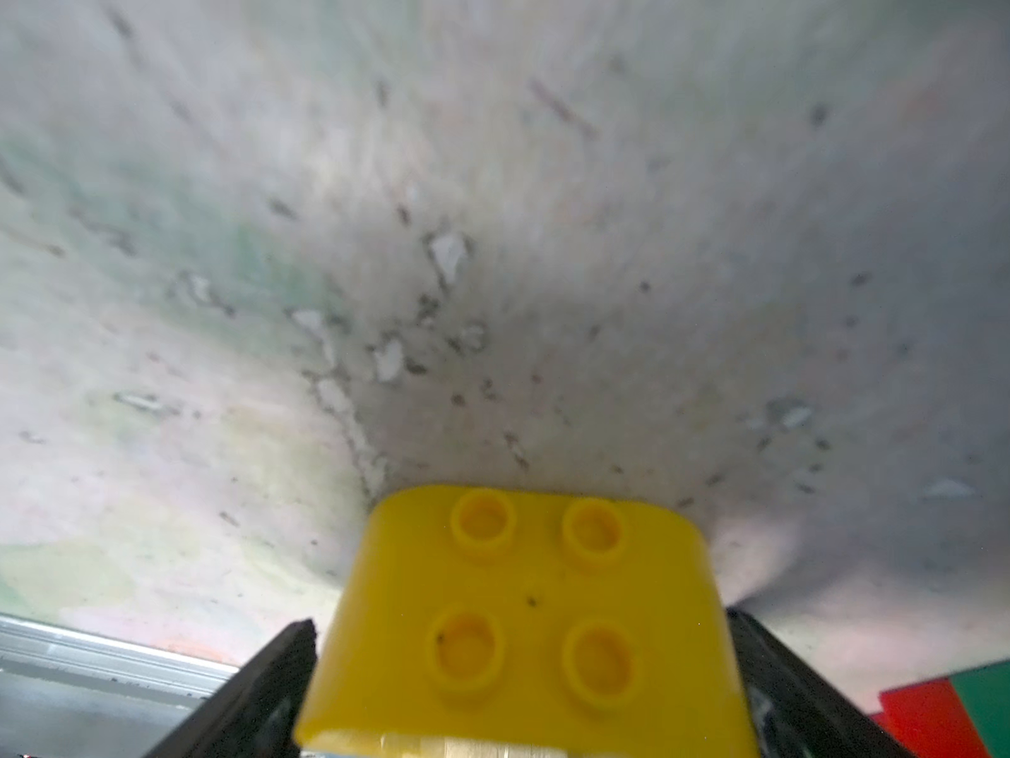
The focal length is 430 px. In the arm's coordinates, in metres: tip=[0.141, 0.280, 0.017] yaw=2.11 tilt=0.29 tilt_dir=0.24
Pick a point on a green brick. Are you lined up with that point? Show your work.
Green brick: at (989, 690)
Where the gripper would land: (513, 603)
Gap right in the image ≈ 0.113 m
Gap up in the image ≈ -0.015 m
Image right, in the arm's axes = (cos(yaw), sin(yaw)) = (cos(2.11), sin(2.11)) = (-0.513, 0.858)
Image up, in the arm's axes = (-sin(yaw), cos(yaw)) = (-0.858, -0.513)
Move = gap right × image right + gap up × image up = 0.113 × (-0.513, 0.858) + (-0.015) × (-0.858, -0.513) = (-0.045, 0.105) m
New position = tip + move = (0.141, 0.280) + (-0.045, 0.105) = (0.096, 0.385) m
Distance to move = √((-0.045)² + 0.105²) = 0.114 m
Lined up (within 0.02 m)? 0.114 ≥ 0.02, so no
